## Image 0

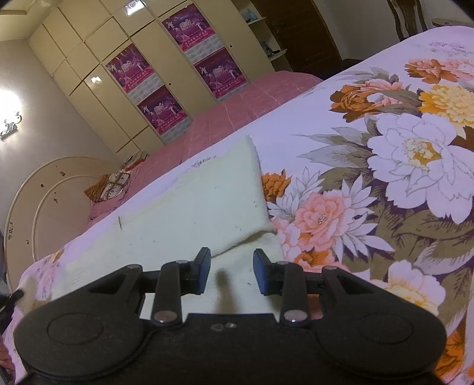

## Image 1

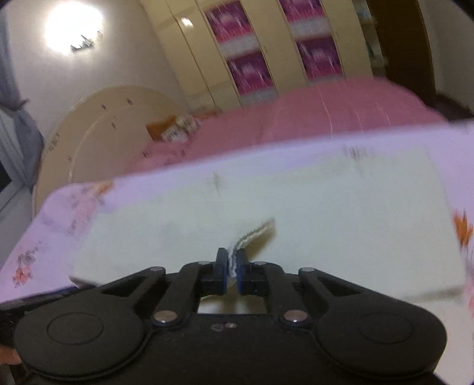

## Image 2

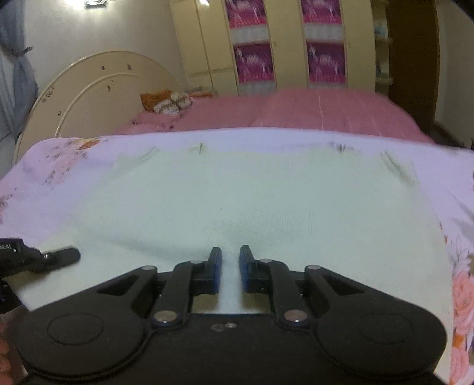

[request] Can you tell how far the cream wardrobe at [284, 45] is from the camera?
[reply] 181 cm
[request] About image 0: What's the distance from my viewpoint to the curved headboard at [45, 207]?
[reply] 116 cm
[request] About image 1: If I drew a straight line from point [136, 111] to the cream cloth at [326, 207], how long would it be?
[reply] 183 cm
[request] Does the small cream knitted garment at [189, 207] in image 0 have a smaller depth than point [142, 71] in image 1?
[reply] yes
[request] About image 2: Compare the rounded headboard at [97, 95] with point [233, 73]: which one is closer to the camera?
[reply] the rounded headboard at [97, 95]
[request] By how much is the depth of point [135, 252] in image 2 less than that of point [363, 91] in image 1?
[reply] 105 cm
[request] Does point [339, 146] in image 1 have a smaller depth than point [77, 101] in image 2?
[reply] yes
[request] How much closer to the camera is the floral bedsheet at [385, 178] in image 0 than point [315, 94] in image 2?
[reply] 129 cm
